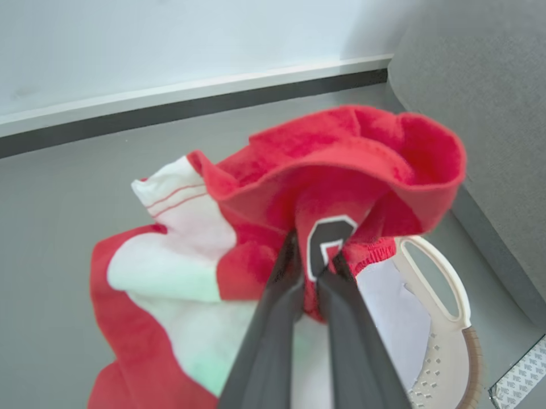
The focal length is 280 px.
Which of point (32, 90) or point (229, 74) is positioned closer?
point (32, 90)

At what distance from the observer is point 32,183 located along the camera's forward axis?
0.44m

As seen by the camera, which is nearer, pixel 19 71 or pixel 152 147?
pixel 19 71

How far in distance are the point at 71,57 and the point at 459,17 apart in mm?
511

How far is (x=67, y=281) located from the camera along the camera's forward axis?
38.2cm

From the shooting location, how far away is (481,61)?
1.045 ft

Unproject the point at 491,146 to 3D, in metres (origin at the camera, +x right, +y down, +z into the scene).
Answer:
(0.284, -0.077, 0.331)

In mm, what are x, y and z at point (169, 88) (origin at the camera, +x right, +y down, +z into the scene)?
(-168, -191, 479)

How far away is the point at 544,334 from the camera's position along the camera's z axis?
388 millimetres

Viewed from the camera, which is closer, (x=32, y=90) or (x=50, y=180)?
(x=32, y=90)

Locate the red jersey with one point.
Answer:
[349,154]

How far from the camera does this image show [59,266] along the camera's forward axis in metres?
0.39

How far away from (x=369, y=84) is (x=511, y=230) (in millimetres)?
464

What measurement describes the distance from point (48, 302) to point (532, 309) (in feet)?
2.15

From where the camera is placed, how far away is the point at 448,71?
360mm

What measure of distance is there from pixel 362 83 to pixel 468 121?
13.30 inches

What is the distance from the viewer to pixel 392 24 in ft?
1.76

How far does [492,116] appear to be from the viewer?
1.051 feet
